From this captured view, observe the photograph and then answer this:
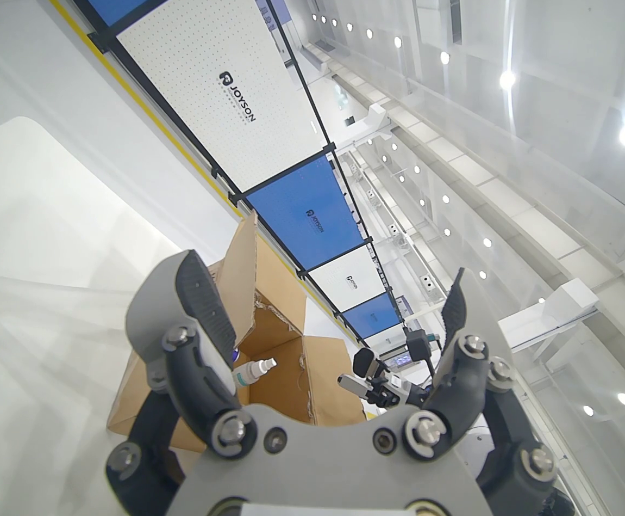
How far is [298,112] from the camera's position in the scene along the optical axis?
2.289 meters

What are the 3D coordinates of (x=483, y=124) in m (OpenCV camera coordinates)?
(3.664, -2.870, 5.216)

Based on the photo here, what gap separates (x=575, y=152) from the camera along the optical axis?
3798 mm

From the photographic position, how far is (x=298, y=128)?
2.382 m

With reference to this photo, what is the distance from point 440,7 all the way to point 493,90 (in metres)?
1.902

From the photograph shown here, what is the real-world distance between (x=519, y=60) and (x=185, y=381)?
6.175m

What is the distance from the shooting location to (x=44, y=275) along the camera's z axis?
0.348 meters

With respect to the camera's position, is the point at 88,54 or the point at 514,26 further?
the point at 514,26

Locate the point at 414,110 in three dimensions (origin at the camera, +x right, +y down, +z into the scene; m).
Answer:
(2.856, -4.128, 6.993)

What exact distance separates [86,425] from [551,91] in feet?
19.905

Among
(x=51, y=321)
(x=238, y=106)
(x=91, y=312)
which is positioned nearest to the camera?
(x=51, y=321)

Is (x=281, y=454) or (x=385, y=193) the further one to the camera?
(x=385, y=193)

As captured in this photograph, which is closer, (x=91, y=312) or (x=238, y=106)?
(x=91, y=312)

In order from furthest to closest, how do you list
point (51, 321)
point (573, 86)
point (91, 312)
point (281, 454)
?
point (573, 86)
point (91, 312)
point (51, 321)
point (281, 454)

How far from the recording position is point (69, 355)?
0.334 metres

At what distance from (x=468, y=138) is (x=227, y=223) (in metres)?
6.111

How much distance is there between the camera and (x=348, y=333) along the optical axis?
16.355 feet

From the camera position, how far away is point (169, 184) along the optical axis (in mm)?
1840

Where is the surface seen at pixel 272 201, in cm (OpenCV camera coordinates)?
(-43.1, -61.5, 286.3)

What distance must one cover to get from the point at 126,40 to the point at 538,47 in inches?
213.79

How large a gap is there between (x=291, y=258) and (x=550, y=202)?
5194mm

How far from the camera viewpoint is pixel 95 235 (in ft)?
1.462

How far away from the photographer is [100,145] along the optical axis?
55.51 inches
